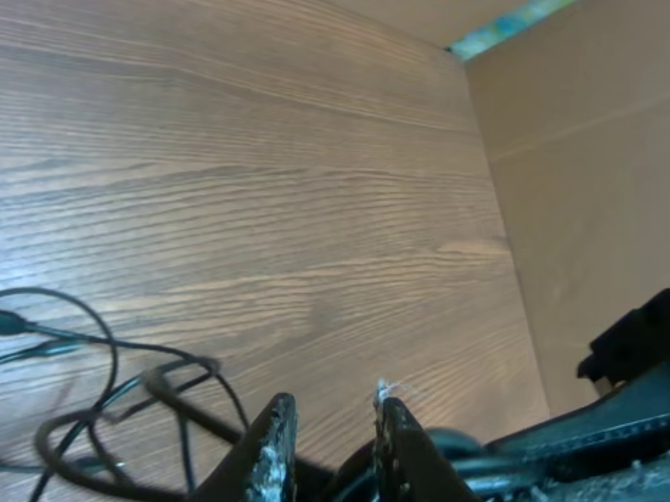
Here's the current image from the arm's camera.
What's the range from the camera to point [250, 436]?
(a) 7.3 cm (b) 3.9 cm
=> a
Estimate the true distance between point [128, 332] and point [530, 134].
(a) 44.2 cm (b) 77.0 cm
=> b
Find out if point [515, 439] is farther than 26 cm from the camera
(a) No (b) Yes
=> a
